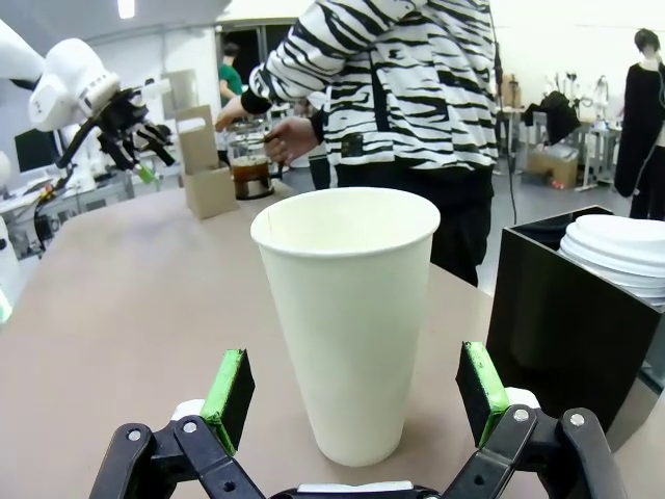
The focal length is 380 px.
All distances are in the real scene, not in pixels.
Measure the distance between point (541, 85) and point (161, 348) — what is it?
582.7cm

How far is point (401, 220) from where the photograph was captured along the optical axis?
0.199 m

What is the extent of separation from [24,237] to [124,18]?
3958mm

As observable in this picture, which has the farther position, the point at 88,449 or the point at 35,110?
the point at 35,110

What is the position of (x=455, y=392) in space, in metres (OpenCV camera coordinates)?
(0.096, 0.106, 0.274)

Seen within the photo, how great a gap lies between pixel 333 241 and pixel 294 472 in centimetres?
15.3

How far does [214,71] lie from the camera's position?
5740 millimetres

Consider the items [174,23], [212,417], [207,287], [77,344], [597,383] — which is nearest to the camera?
[212,417]

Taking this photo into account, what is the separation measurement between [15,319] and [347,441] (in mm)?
523

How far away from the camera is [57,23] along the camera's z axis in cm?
325.2

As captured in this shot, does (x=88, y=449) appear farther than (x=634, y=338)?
Yes

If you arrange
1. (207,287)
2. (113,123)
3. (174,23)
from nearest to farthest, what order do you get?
(207,287), (113,123), (174,23)

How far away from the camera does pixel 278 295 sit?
0.171 meters

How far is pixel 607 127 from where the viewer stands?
386.0 centimetres

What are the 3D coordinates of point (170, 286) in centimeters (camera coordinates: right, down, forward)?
(-21.9, 3.8, 47.8)

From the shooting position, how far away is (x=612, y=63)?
349.1 cm

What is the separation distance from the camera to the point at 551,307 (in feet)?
0.586

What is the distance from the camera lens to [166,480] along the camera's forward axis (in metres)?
0.086

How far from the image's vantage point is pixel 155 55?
5151mm

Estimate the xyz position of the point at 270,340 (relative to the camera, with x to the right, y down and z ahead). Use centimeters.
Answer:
(-6.1, 8.0, 35.9)

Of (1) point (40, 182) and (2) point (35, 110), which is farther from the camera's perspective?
(1) point (40, 182)

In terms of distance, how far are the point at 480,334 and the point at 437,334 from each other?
0.137ft

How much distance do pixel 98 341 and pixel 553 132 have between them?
186.38 inches
